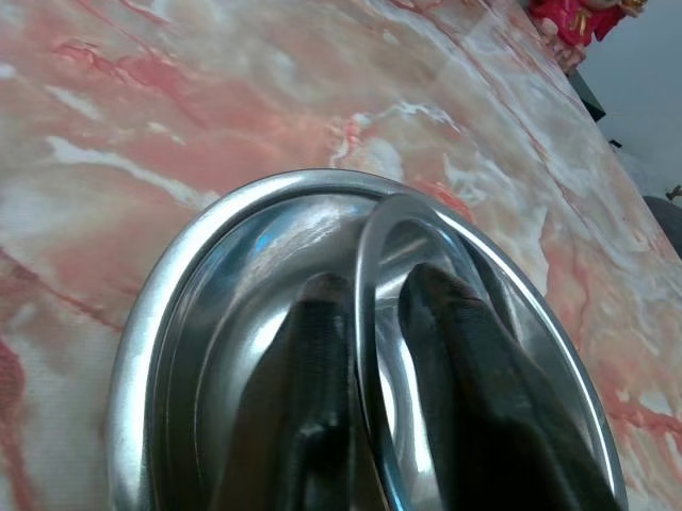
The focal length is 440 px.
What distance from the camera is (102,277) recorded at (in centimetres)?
14.6

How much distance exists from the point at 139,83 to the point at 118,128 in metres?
0.034

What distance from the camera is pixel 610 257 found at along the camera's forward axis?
36.8 centimetres

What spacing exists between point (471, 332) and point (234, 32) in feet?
0.861

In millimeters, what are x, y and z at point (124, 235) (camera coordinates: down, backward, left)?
(-7, -158, 80)

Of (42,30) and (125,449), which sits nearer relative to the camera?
(125,449)

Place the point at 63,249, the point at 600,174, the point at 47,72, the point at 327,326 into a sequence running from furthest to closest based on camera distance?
the point at 600,174 → the point at 47,72 → the point at 63,249 → the point at 327,326

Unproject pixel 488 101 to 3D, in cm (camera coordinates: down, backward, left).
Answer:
(-14.9, -41.8, -14.1)

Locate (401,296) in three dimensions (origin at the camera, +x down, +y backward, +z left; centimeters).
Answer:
(0.9, -9.9, -1.3)

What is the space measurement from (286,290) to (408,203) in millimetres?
49

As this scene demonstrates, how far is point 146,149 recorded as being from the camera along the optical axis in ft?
0.607

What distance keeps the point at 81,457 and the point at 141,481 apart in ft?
0.157

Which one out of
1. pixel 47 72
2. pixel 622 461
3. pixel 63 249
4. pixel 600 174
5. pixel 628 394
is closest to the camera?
pixel 63 249

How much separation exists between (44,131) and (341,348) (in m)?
0.165

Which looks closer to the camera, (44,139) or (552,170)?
(44,139)

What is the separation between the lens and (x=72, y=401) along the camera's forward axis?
123mm

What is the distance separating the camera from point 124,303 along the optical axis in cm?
14.5

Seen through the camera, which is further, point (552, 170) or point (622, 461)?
point (552, 170)

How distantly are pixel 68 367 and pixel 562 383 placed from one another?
0.173 meters

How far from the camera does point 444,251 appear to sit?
0.166 metres

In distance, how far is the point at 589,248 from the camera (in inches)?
13.96

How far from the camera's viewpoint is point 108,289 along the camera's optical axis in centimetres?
14.5

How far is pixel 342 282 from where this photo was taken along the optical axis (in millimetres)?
86
